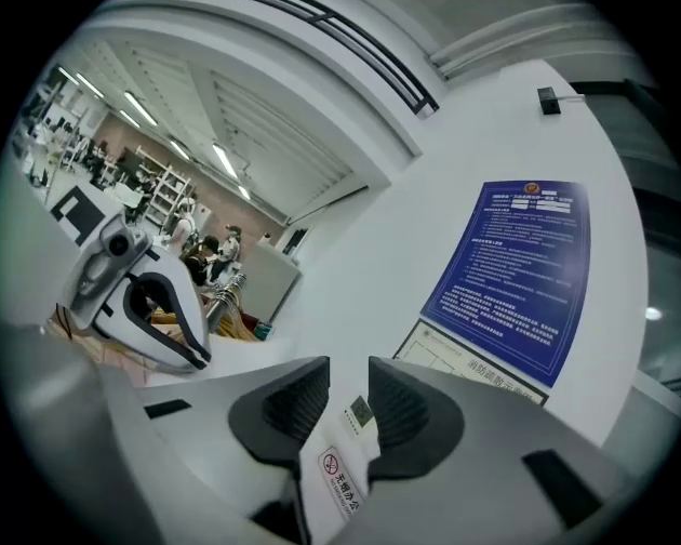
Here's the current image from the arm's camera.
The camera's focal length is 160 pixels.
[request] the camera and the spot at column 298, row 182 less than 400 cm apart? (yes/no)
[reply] Yes
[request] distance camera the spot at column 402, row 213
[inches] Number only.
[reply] 25.8
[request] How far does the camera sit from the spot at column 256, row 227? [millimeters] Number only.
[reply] 5410
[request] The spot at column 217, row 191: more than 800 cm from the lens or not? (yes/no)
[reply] No
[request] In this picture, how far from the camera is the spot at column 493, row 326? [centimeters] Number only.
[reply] 21.7
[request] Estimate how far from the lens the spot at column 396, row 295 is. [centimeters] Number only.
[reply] 45.0
